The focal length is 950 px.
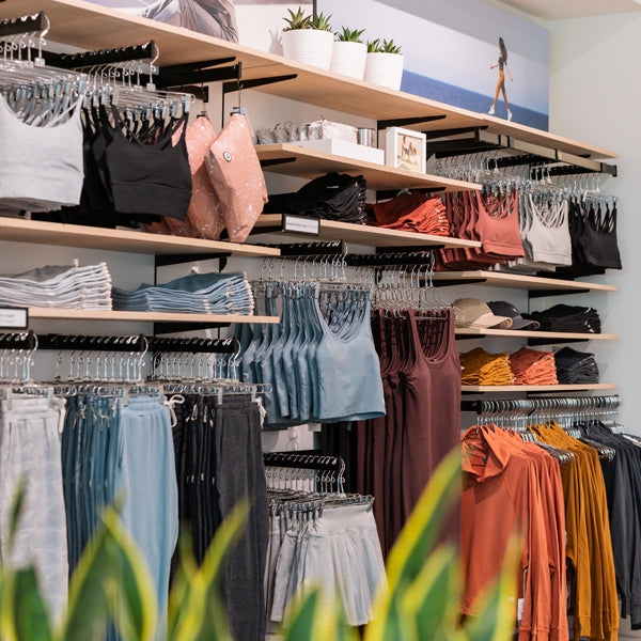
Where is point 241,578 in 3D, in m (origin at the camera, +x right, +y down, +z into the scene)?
(-0.26, 0.87, 3.21)

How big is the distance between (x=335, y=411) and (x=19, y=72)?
67.4 inches

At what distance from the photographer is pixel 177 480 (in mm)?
3176

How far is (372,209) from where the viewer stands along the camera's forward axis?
4.55m

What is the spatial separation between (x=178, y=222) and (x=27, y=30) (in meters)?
0.87

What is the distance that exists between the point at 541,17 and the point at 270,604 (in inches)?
169

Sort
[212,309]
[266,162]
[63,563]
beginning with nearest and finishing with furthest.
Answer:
[63,563] < [212,309] < [266,162]

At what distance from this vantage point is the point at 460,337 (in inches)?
201

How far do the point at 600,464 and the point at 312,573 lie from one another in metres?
2.42

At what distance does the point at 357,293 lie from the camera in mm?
4031

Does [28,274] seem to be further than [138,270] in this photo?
No

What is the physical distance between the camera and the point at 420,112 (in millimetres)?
4645

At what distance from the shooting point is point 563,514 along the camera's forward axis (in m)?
4.73

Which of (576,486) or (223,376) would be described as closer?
(223,376)

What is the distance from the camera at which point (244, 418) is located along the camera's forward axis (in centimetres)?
327

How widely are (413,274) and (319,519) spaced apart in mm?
1588

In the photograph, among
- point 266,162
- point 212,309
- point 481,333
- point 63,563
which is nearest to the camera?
point 63,563

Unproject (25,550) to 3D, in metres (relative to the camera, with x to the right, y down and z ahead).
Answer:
(-0.81, 0.63, 2.60)

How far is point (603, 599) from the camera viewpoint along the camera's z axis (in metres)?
4.94

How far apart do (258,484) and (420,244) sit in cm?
170

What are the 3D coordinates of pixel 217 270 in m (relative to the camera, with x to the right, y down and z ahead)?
(-0.44, -0.21, 4.05)

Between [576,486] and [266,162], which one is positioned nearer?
[266,162]

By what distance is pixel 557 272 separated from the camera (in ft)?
19.0
